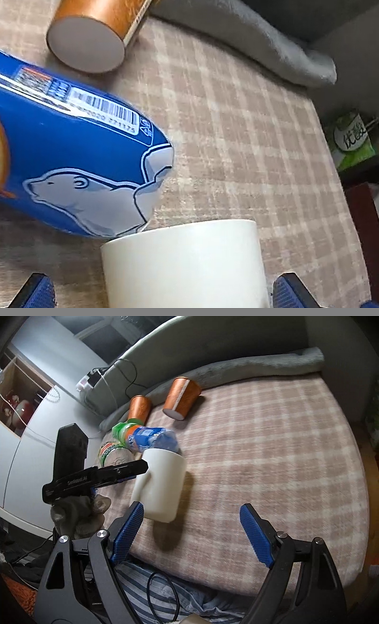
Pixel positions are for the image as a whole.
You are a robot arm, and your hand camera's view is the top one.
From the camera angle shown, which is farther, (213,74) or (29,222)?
(213,74)

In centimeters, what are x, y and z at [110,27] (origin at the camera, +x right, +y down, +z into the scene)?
(-4.4, -7.4, 17.0)

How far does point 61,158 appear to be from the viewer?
0.108 metres

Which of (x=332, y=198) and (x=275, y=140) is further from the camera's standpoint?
(x=332, y=198)

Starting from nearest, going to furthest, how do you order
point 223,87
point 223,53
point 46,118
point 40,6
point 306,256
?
point 46,118, point 40,6, point 306,256, point 223,87, point 223,53

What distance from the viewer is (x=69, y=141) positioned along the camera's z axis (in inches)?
4.26

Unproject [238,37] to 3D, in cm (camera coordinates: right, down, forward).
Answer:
(5.4, -12.8, 33.1)

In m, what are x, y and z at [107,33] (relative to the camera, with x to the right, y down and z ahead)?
(-0.046, -0.072, 0.173)

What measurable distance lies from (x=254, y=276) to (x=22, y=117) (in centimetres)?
10.7

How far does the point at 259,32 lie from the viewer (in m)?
0.326

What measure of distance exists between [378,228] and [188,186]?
619mm

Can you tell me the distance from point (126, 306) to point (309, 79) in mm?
380

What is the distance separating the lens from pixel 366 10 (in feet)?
1.250

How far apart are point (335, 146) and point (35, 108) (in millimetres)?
708

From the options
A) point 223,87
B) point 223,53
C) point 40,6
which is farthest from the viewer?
point 223,53

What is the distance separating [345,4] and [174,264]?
1.405 ft

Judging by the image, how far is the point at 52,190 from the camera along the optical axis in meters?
0.110

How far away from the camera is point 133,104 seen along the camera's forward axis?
0.222 m

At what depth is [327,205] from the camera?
13.66 inches

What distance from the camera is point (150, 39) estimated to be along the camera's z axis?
0.269 metres

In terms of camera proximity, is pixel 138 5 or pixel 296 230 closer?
pixel 138 5

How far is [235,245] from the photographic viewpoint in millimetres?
117

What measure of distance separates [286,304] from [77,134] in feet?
0.318
